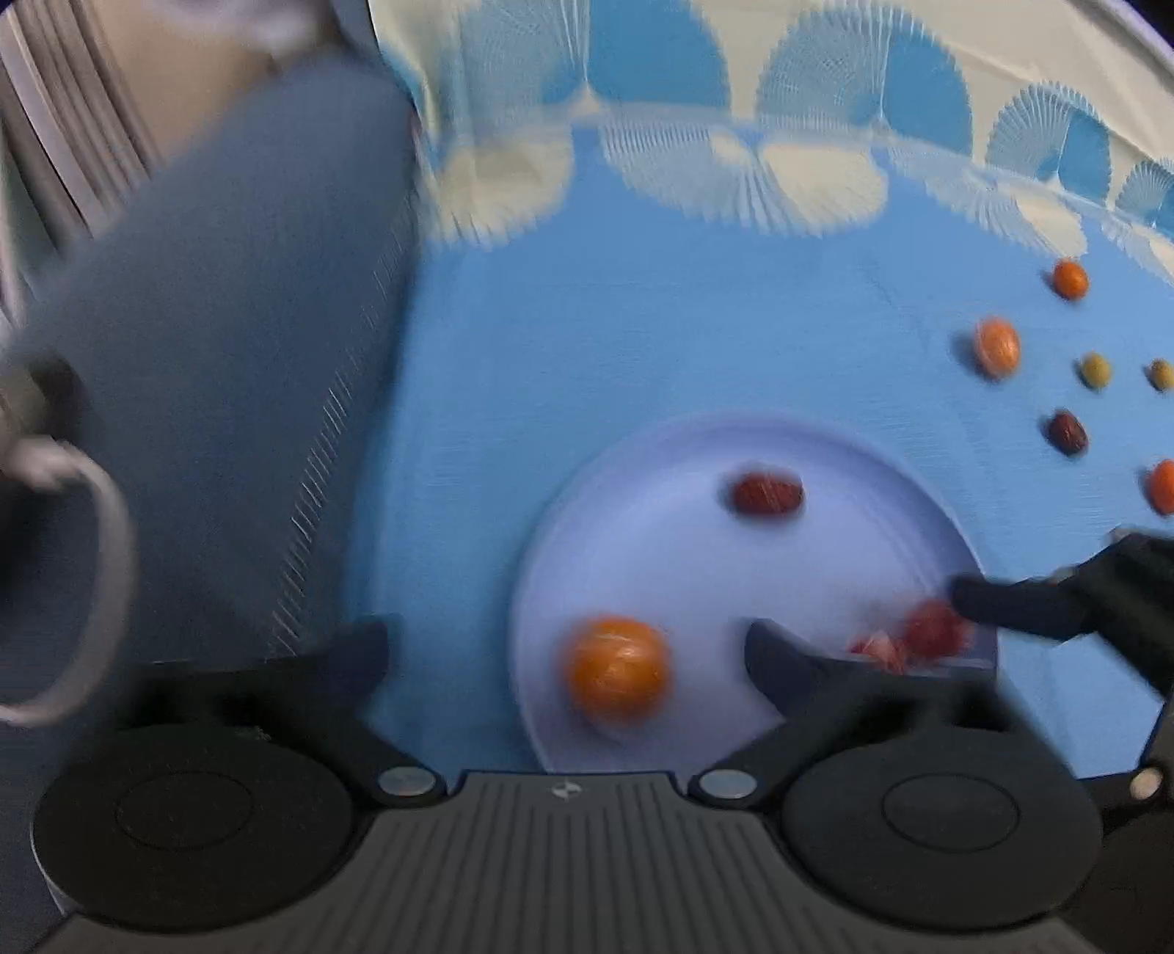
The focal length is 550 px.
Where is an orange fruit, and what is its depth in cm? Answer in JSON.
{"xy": [618, 668], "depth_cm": 18.5}
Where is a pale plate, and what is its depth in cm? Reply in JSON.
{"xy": [661, 470], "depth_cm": 24.1}
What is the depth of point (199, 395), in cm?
15.9
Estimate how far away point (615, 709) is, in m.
0.186
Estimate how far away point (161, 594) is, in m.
0.126
